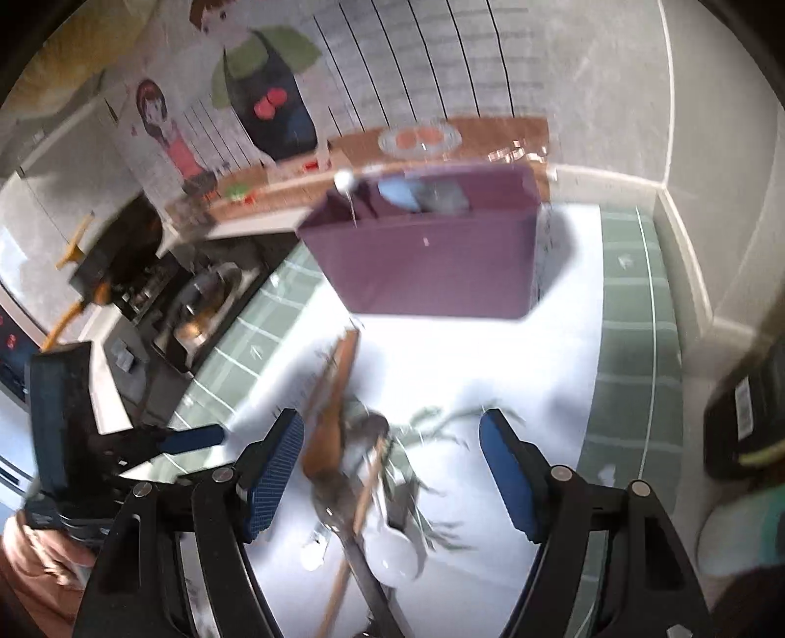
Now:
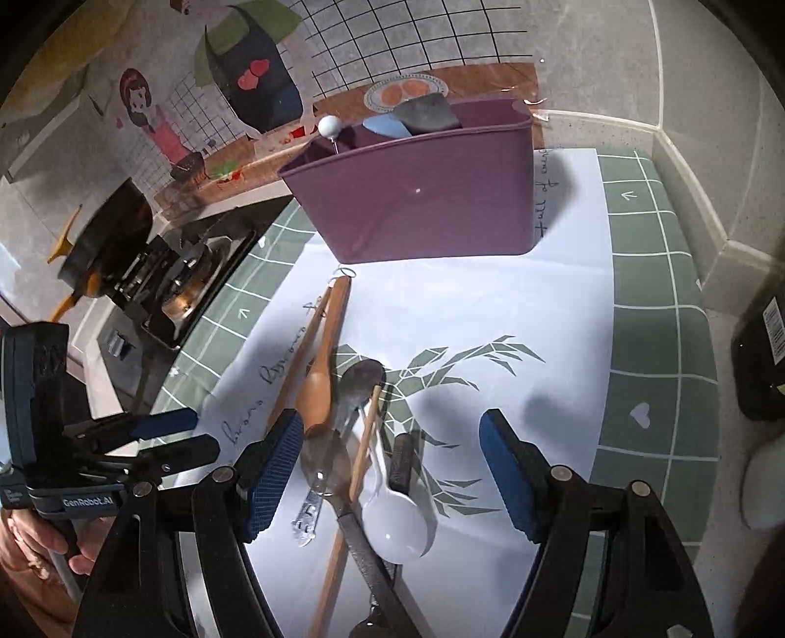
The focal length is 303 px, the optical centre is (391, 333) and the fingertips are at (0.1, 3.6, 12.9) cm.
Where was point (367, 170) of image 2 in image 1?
[378, 240]
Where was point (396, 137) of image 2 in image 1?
[407, 210]
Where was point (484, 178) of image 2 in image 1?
[488, 258]
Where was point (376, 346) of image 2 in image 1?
[381, 400]
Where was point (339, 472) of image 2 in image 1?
[346, 510]
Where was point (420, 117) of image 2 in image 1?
[432, 196]
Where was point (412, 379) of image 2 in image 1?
[412, 433]
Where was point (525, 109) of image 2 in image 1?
[534, 182]
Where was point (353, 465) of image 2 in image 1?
[358, 503]
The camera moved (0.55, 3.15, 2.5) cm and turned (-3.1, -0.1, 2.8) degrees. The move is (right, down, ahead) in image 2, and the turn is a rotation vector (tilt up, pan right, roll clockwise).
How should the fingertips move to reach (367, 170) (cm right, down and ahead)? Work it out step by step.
In image 1: (378, 240)
Lens distortion: too large to triangulate
Depth ~ 17.9 cm
Right of the camera ~ -1.6 cm
Down from the camera ~ -10.8 cm
From the fingertips = (right, down, depth) - fingertips = (-1.6, -10.8, 17.9) - (0.1, 3.6, 12.9) = (-1.7, -14.4, 5.0) cm
Would closing now pinch that exact spot? no
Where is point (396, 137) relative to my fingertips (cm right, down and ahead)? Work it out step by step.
In image 1: (407, 210)
Lens distortion: too large to triangulate
Depth ~ 17.9 cm
Right of the camera ~ 0.3 cm
Down from the camera ~ -13.7 cm
From the fingertips = (right, down, depth) - fingertips = (0.3, -13.7, 17.9) - (0.1, 3.6, 12.9) = (0.2, -17.3, 5.0) cm
Would closing now pinch that exact spot? no
